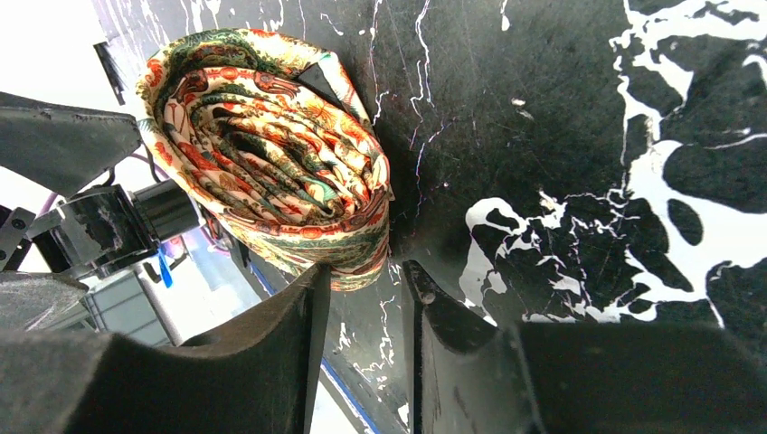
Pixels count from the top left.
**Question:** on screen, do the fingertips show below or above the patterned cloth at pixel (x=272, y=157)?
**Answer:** below

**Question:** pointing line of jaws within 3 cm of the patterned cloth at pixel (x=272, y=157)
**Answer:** nope

